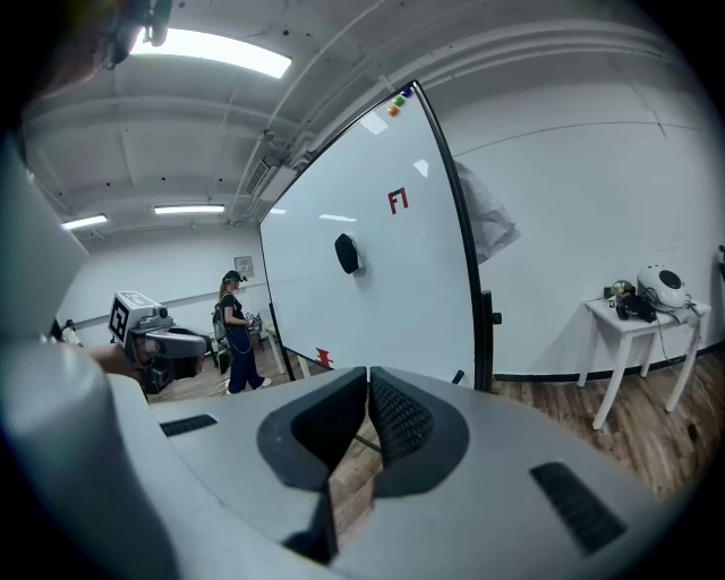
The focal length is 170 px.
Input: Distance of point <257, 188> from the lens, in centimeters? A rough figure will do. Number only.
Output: 229
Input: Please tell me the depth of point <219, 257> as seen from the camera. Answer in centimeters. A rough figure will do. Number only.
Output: 318
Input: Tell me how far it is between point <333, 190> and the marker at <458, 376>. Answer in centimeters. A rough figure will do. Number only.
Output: 66
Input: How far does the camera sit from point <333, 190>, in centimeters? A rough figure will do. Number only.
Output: 53
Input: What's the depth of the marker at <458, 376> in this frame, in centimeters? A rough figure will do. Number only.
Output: 35
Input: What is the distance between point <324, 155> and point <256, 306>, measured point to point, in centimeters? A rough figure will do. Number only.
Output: 408
